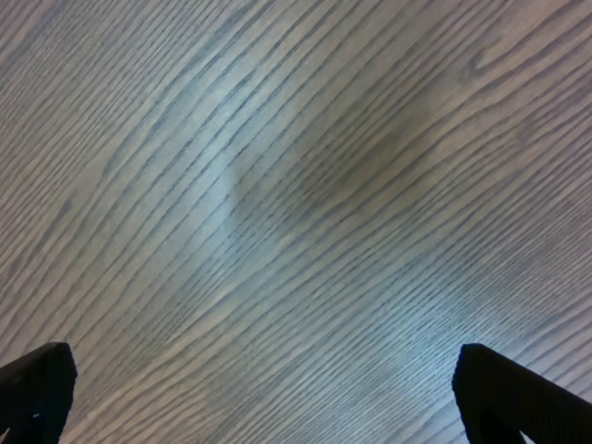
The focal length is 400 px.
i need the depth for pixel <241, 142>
10.0 inches

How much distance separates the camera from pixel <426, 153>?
10.2 inches

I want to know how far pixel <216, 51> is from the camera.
9.5 inches

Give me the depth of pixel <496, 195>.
10.4 inches

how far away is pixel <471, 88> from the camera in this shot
9.9 inches

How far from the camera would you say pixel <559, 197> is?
10.5 inches

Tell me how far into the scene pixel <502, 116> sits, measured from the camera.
10.0 inches

